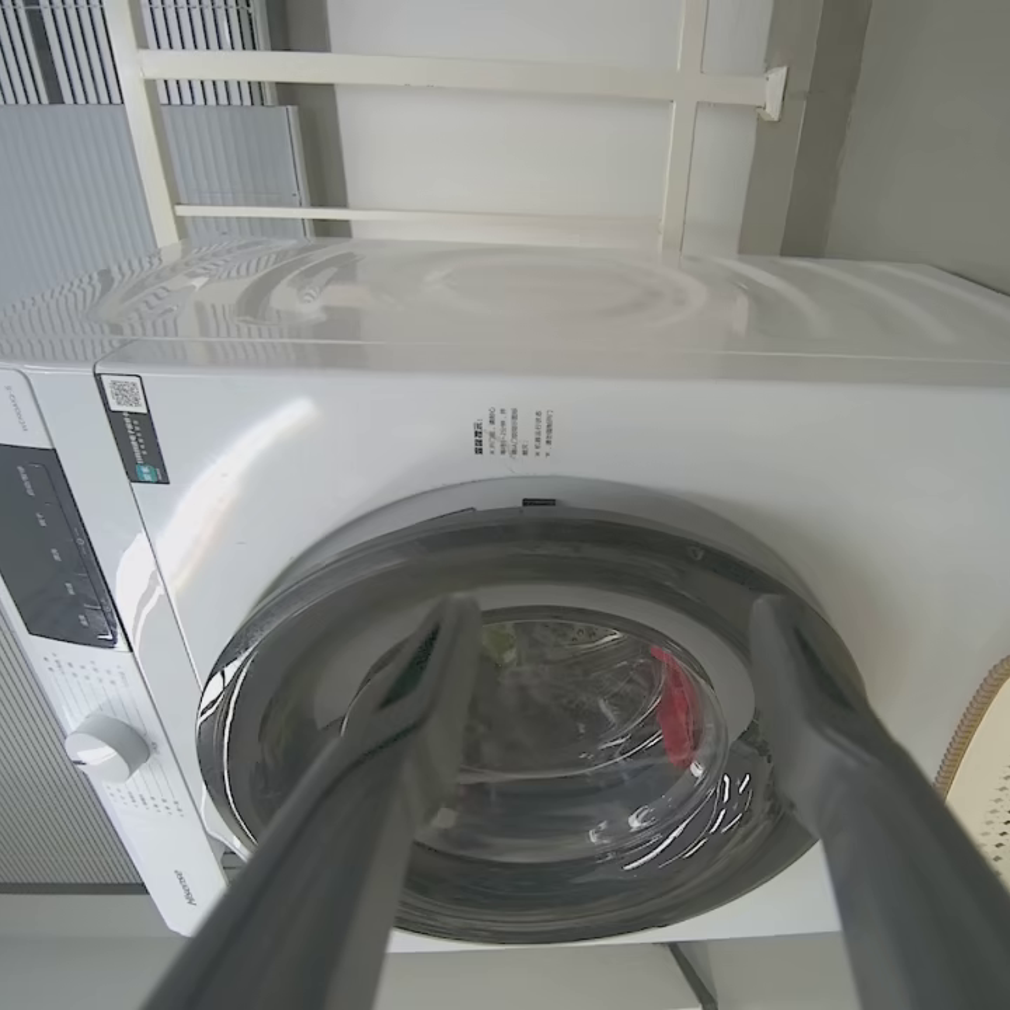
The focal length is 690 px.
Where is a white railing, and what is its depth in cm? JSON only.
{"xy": [679, 86], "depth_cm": 98.2}
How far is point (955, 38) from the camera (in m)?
0.72
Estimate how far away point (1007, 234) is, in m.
0.64
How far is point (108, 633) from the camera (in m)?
0.45
